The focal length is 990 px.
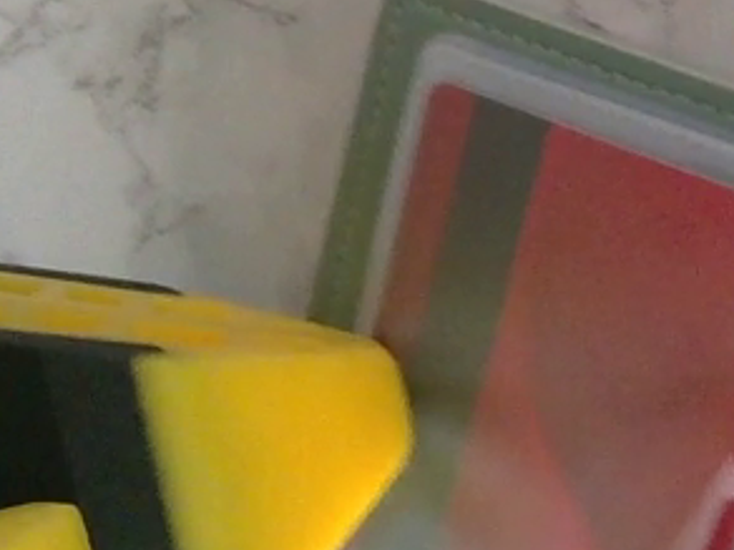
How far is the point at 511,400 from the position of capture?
0.419 feet

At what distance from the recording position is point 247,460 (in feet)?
0.355

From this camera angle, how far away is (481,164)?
128 millimetres

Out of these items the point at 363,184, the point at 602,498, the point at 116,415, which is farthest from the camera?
the point at 363,184

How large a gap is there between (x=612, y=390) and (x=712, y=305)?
0.017 metres

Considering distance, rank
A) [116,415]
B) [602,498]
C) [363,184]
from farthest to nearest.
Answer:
[363,184]
[602,498]
[116,415]

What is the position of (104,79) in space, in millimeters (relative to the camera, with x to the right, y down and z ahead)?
(-46, -35, 181)

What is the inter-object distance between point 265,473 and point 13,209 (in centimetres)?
11.3

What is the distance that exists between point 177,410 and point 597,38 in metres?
0.068

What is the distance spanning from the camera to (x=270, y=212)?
0.163 meters

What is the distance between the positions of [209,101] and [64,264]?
0.164 ft

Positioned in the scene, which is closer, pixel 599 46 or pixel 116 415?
pixel 116 415

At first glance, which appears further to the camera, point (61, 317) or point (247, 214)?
point (247, 214)

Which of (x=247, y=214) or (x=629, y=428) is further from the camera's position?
(x=247, y=214)

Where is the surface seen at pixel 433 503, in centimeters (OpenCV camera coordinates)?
(1.0, 3.1, 13.9)

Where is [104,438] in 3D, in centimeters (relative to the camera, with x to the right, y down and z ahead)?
(-2.5, 1.5, 10.1)

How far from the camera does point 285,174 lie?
160 mm

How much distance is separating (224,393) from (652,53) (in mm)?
65

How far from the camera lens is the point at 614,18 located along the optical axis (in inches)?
4.81

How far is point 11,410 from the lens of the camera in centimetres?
9.9

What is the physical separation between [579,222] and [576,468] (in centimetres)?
3.1

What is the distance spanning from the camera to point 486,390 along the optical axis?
13.0cm

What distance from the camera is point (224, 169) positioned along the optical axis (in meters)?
0.167
